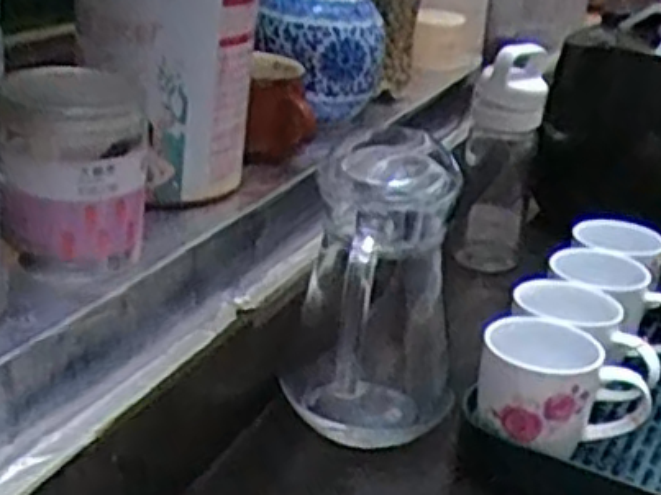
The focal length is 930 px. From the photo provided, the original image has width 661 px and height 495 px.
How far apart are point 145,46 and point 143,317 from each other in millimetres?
173

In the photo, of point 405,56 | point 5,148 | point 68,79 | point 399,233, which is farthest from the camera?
point 405,56

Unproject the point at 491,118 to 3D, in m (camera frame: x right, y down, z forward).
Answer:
(0.157, -0.126, 0.919)

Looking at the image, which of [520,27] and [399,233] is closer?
[399,233]

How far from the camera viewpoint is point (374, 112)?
2.881 ft

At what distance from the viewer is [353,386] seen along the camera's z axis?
731 millimetres

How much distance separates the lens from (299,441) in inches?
26.40

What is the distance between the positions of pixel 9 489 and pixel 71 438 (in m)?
0.046

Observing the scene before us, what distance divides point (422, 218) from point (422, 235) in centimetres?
1.1

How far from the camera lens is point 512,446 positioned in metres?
0.642

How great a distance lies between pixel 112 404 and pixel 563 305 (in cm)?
36.5

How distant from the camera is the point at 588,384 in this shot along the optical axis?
2.035 feet

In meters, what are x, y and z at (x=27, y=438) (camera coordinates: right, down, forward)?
(-0.160, 0.101, 0.484)

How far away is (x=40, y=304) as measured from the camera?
1.639ft

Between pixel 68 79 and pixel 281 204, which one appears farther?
pixel 281 204

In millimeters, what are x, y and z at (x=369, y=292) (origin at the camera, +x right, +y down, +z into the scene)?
(26, 29, 609)

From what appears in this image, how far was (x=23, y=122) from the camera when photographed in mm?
478

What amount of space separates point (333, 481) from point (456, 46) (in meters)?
0.590

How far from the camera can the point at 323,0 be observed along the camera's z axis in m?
0.789

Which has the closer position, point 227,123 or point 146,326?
point 146,326

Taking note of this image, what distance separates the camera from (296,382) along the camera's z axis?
710mm

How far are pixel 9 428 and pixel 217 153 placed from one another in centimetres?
25.8

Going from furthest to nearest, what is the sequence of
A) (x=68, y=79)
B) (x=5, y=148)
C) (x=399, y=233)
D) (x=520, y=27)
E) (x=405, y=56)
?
(x=520, y=27)
(x=405, y=56)
(x=399, y=233)
(x=68, y=79)
(x=5, y=148)
